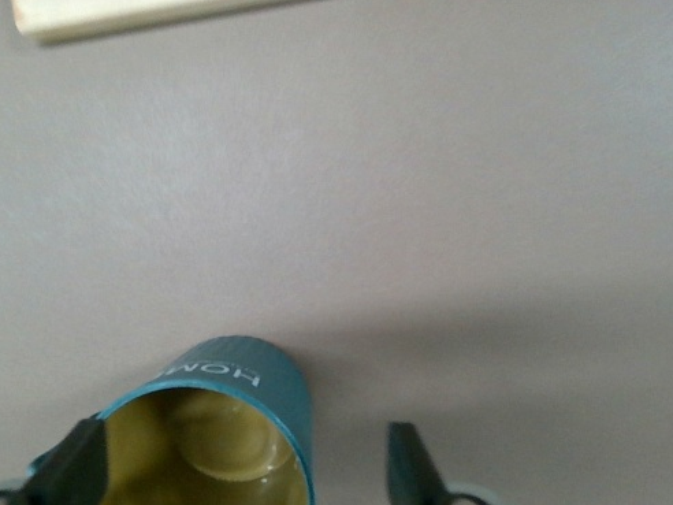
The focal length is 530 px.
what's the side-to-side gap from the fingers to the cup located at (216, 464)
Tell me briefly.
=> 24 mm to the left or so.
39 mm forward along the gripper axis — would that still leave it short of the cup located at (216, 464)? Answer yes or no.
=> Yes
Do the fingers need to come up or go down in the wrist cam's view to aim at the cup located at (216, 464)? Tell me briefly.
=> Down, in its own frame.
